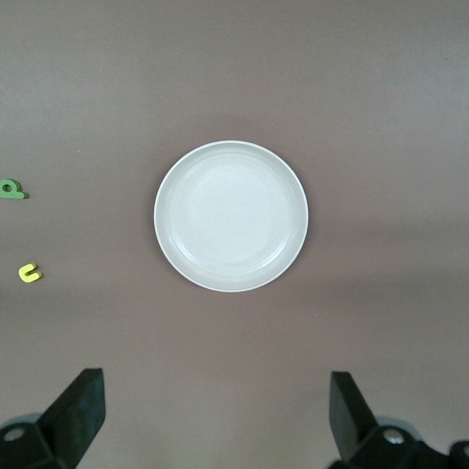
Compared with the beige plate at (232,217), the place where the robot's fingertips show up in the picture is lower.
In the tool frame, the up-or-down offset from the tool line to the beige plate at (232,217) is 1.9 inches up.
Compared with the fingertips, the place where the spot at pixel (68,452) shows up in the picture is lower.
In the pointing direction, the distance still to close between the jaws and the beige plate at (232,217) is 14.1 inches.
